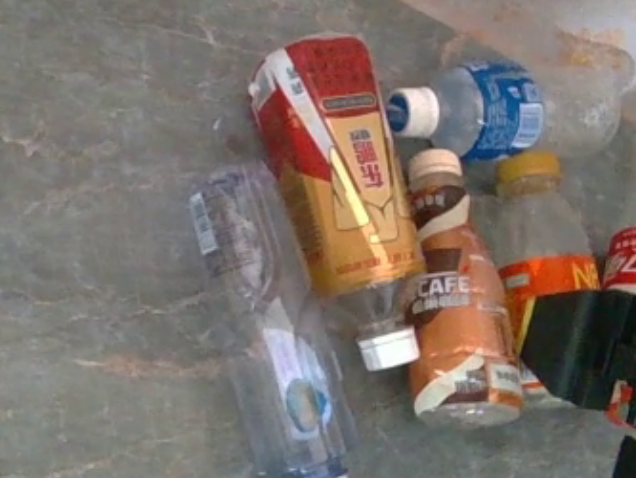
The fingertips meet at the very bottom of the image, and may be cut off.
Q: Is the target, the plastic bottles at (335, 186), left or right of where the fingers are?
Options: right | left
A: right
Q: Compute the distance along the gripper's forward axis from the finger tips to the plastic bottles at (335, 186).
Options: 194 millimeters | 289 millimeters
A: 289 millimeters
